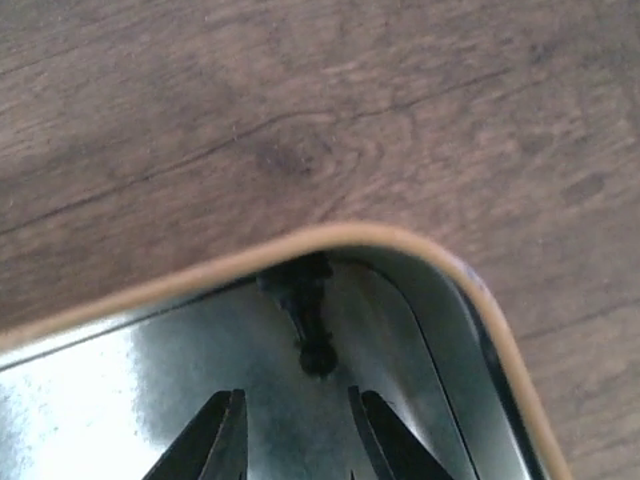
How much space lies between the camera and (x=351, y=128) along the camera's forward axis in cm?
12.6

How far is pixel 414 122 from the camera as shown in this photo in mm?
127

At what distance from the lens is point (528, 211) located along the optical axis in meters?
0.125

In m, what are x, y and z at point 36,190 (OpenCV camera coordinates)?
(-0.069, -0.012, 0.122)

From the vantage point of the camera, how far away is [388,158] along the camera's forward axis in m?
0.126

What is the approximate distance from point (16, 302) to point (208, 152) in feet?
0.190

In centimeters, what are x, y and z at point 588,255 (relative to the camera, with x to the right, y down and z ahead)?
(6.2, 0.4, 12.4)

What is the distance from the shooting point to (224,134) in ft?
0.411

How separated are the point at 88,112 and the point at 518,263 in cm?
11.0

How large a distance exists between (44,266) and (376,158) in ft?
0.274

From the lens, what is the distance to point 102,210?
0.122 meters

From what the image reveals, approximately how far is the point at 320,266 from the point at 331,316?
0.048 ft

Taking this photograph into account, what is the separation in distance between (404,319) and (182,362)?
0.051 m

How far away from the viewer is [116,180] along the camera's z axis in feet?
0.404

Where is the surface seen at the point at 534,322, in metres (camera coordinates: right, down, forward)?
(0.049, 0.019, 0.122)

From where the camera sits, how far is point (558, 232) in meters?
0.125

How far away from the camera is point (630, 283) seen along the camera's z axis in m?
0.124

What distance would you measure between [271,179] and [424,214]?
3.7cm
